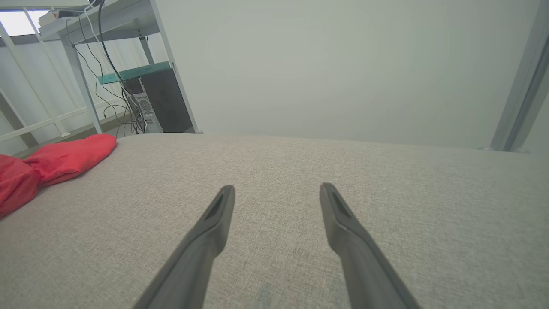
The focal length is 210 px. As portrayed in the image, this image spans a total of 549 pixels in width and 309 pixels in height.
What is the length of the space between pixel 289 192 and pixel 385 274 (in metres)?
0.16

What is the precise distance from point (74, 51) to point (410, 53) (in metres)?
1.54

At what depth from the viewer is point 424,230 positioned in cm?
16.2

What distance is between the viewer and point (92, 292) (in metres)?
0.16

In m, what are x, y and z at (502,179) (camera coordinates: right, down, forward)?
(0.231, 0.007, 0.203)

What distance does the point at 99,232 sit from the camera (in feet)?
0.70

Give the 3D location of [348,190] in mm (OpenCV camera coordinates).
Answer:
(76, 19, 215)

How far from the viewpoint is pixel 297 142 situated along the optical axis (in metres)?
0.36

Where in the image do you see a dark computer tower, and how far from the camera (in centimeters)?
(159, 103), 128.0 centimeters

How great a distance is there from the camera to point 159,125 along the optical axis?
4.292ft

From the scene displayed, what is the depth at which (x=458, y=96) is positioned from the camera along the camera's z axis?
469 mm

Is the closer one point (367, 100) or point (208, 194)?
point (208, 194)

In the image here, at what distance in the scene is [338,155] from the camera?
0.29 m

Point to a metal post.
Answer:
(519,86)

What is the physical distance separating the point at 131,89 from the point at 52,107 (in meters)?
0.99

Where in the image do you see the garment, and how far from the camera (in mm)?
[64,157], 341 mm

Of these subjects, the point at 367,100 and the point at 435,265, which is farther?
the point at 367,100

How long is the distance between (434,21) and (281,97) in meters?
0.40

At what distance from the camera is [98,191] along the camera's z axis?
291 millimetres
